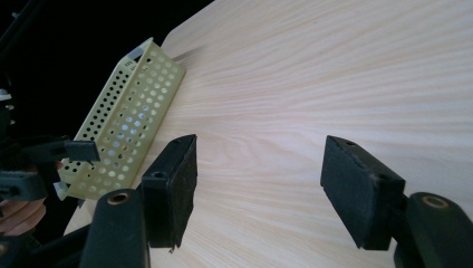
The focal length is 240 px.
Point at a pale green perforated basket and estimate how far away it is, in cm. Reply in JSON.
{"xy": [122, 122], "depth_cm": 38.9}
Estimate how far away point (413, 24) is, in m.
0.178
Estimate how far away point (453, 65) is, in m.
0.147
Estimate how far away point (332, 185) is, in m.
0.094
